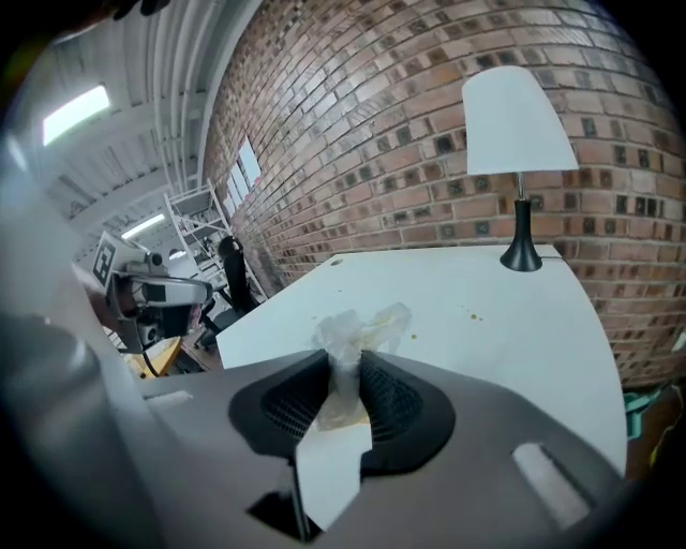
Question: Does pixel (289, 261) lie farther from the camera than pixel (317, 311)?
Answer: Yep

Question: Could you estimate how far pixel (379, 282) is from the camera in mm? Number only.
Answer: 408

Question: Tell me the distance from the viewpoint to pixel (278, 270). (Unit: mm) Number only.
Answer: 1444

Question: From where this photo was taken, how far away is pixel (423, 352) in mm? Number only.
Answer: 196

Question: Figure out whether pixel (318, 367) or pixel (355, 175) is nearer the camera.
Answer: pixel (318, 367)

